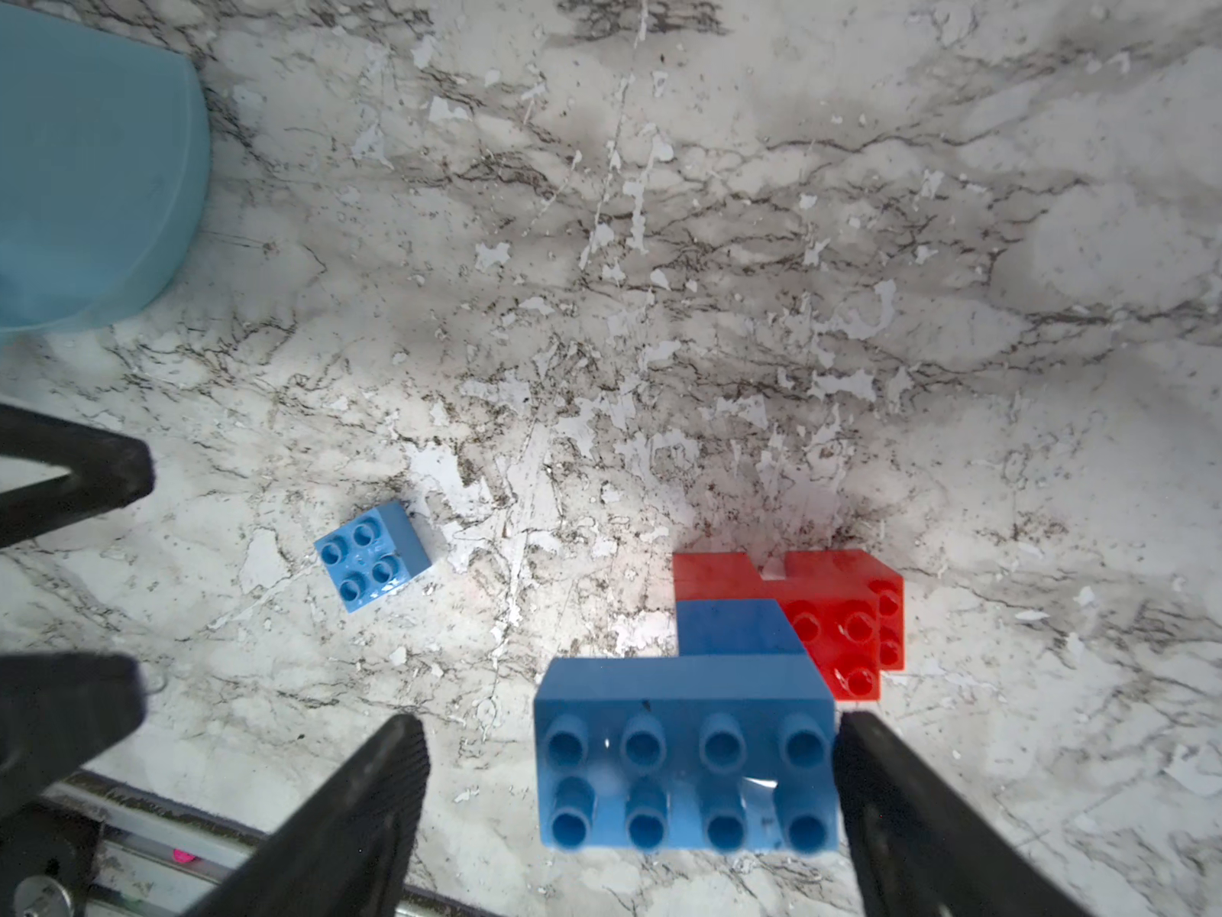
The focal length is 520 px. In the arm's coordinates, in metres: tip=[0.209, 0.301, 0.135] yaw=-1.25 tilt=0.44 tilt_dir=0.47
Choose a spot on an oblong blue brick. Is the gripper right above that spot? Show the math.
Oblong blue brick: pixel (686, 763)
Spot straight below the gripper: (623, 727)
Error right in the image ≈ 0.013 m
Error up in the image ≈ -0.006 m
Image right, in the arm's axes = (cos(yaw), sin(yaw)) = (cos(-1.25), sin(-1.25)) = (0.315, -0.949)
Image up, in the arm's axes = (-sin(yaw), cos(yaw)) = (0.949, 0.315)
Move = error right × image right + error up × image up = 0.013 × (0.315, -0.949) + (-0.006) × (0.949, 0.315) = (-0.002, -0.014) m
Goal = tip + move = (0.209, 0.301) + (-0.002, -0.014) = (0.207, 0.287) m
Length of the move = √((-0.002)² + (-0.014)²) = 0.014 m
Lined up (within 0.02 m)? 0.014 < 0.02, so yes
